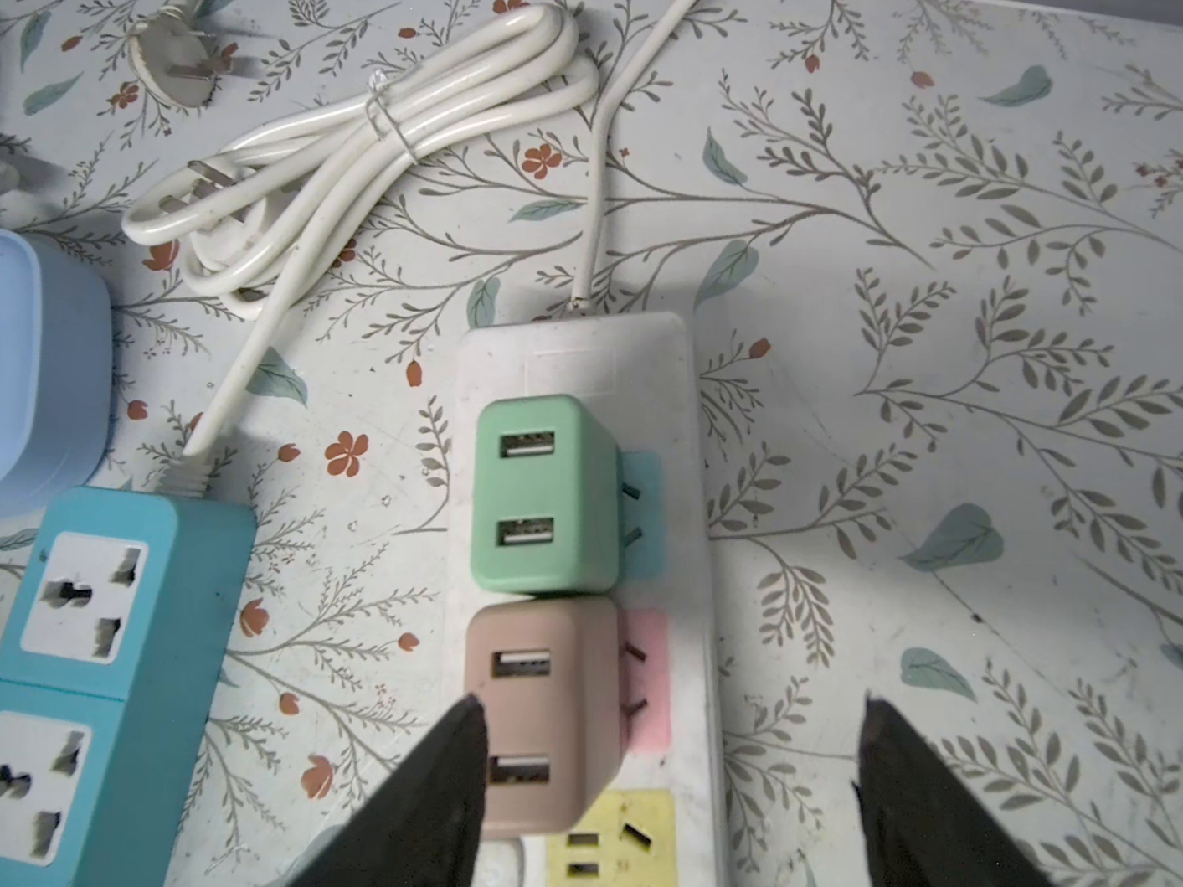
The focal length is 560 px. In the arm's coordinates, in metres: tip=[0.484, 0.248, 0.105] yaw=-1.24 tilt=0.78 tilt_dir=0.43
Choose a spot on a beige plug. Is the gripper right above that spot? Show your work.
Beige plug: at (543, 647)
Where the gripper would land: (688, 680)
Gap right in the picture: about -0.027 m
Gap up in the picture: about 0.011 m
Picture right, in the arm's axes = (cos(yaw), sin(yaw)) = (cos(-1.24), sin(-1.24)) = (0.325, -0.946)
Picture up, in the arm's axes = (-sin(yaw), cos(yaw)) = (0.946, 0.325)
Move = gap right * picture right + gap up * picture up = -0.027 * (0.325, -0.946) + 0.011 * (0.946, 0.325) = (0.002, 0.029) m
Target = tip + move = (0.484, 0.248) + (0.002, 0.029) = (0.486, 0.277) m
Length of the move = sqrt(0.002^2 + 0.029^2) = 0.029 m
Lined up (within 0.02 m)? 0.029 >= 0.02, so no
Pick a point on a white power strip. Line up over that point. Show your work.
White power strip: at (615, 361)
Where the gripper would land: (688, 680)
Gap right in the picture: about -0.021 m
Gap up in the picture: about 0.086 m
Picture right, in the arm's axes = (cos(yaw), sin(yaw)) = (cos(-1.24), sin(-1.24)) = (0.325, -0.946)
Picture up, in the arm's axes = (-sin(yaw), cos(yaw)) = (0.946, 0.325)
Move = gap right * picture right + gap up * picture up = -0.021 * (0.325, -0.946) + 0.086 * (0.946, 0.325) = (0.075, 0.048) m
Target = tip + move = (0.484, 0.248) + (0.075, 0.048) = (0.559, 0.296) m
Length of the move = sqrt(0.075^2 + 0.048^2) = 0.089 m
Lined up before the move (within 0.02 m)? 0.089 >= 0.02, so no
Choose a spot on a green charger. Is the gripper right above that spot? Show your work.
Green charger: at (543, 451)
Where the gripper would land: (688, 680)
Gap right in the picture: about -0.029 m
Gap up in the picture: about 0.049 m
Picture right, in the arm's axes = (cos(yaw), sin(yaw)) = (cos(-1.24), sin(-1.24)) = (0.325, -0.946)
Picture up, in the arm's axes = (-sin(yaw), cos(yaw)) = (0.946, 0.325)
Move = gap right * picture right + gap up * picture up = -0.029 * (0.325, -0.946) + 0.049 * (0.946, 0.325) = (0.037, 0.043) m
Target = tip + move = (0.484, 0.248) + (0.037, 0.043) = (0.521, 0.291) m
Length of the move = sqrt(0.037^2 + 0.043^2) = 0.057 m
Lined up (within 0.02 m)? 0.057 >= 0.02, so no
